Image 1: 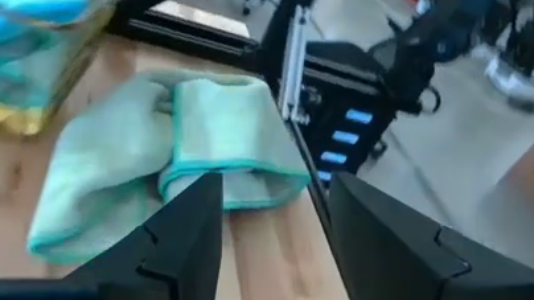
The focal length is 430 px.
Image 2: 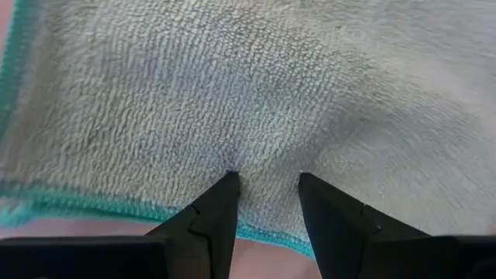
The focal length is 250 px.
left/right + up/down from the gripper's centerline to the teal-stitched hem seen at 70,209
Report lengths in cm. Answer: 8.1 cm to the left / 0.3 cm down
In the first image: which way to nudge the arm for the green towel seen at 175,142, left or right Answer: left
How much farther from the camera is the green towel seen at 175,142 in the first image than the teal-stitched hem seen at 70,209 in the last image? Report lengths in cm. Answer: 24.4 cm
